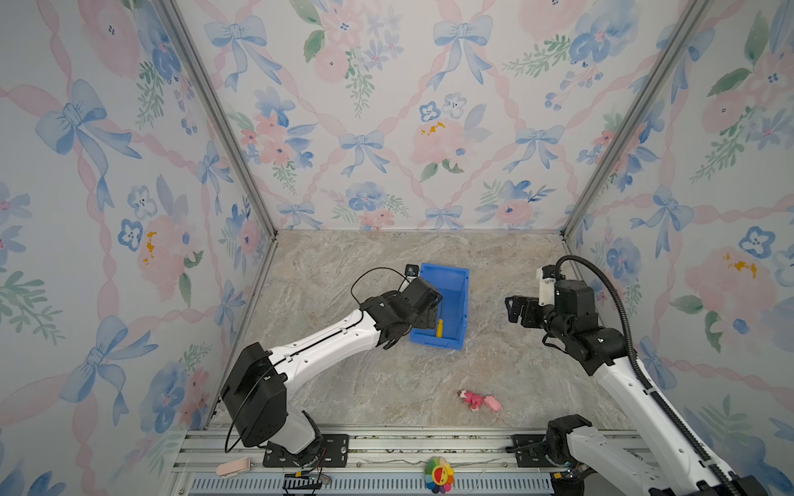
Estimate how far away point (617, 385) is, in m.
0.490
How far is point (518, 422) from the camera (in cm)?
80.2
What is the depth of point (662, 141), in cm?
80.6
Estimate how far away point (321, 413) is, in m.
0.815
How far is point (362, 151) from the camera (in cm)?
100.5
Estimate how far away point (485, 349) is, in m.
0.923
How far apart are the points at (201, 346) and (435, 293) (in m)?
0.665
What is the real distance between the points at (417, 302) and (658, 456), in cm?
42.2
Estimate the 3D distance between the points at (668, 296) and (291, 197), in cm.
118.6
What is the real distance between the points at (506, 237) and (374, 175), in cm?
56.6
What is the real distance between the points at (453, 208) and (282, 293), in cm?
69.1
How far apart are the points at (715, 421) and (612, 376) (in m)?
0.417
